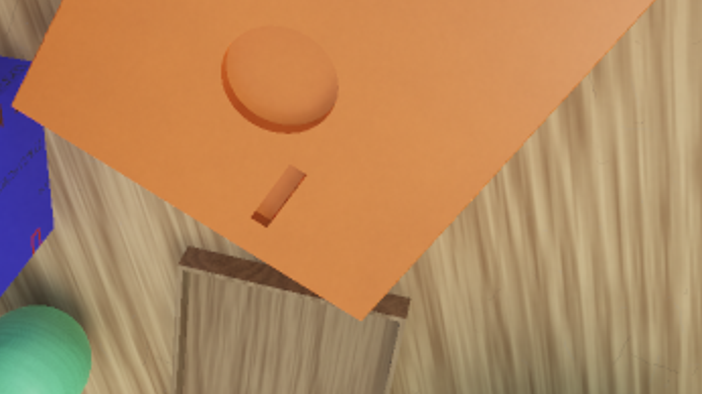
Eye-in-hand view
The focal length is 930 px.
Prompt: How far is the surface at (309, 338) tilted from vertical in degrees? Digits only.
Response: 90

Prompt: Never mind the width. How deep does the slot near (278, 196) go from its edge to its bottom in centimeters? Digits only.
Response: 0.4

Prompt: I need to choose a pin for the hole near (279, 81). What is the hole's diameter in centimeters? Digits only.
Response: 3.5

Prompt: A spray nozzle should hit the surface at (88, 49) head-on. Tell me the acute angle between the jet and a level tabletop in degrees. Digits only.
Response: 90

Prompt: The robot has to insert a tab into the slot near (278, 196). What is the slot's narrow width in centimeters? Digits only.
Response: 0.6

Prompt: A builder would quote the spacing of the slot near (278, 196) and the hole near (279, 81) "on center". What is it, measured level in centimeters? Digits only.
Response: 4.1

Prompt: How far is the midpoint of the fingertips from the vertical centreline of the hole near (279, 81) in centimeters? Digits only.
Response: 5.9

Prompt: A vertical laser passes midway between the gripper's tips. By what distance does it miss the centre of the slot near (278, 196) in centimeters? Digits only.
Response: 9.2

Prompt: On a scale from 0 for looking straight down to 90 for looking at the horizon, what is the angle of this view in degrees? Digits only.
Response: 36

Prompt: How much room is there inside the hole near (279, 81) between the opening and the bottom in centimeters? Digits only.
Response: 0.5

